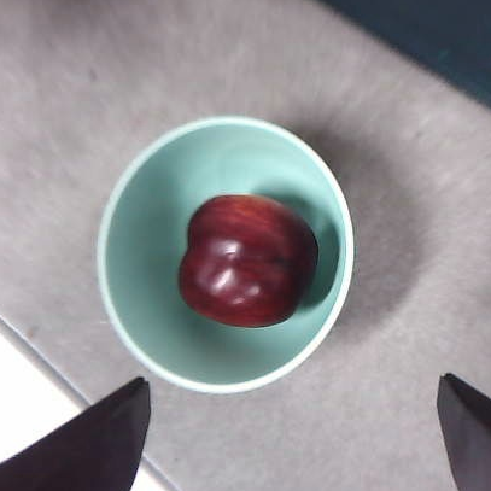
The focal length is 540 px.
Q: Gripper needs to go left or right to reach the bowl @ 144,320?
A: I'm going with left.
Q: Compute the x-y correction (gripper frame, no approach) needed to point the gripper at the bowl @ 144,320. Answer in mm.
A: It's 74 mm left and 50 mm down in the gripper's frame.
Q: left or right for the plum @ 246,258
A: My answer: left.
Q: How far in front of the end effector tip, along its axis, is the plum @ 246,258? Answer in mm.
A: 114 mm forward.
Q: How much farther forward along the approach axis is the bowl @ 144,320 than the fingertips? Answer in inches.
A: Looks like 5.3 in.
